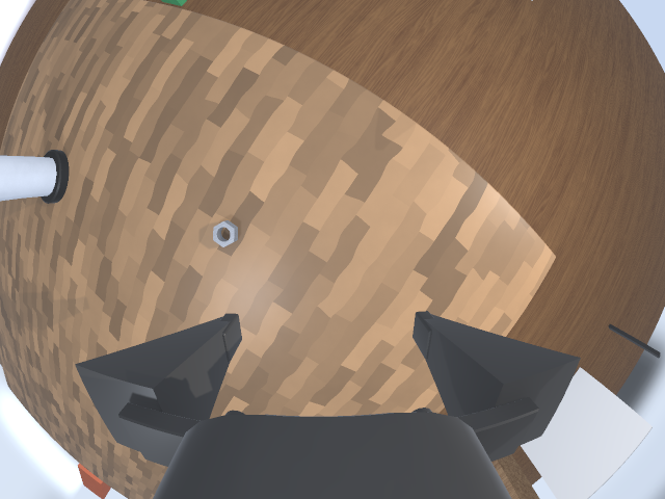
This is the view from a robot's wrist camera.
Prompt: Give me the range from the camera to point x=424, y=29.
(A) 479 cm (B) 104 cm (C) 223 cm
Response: (B) 104 cm

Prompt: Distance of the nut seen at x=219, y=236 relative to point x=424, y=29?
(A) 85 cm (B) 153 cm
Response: (B) 153 cm

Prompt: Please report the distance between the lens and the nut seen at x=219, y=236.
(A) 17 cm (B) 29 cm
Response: (B) 29 cm

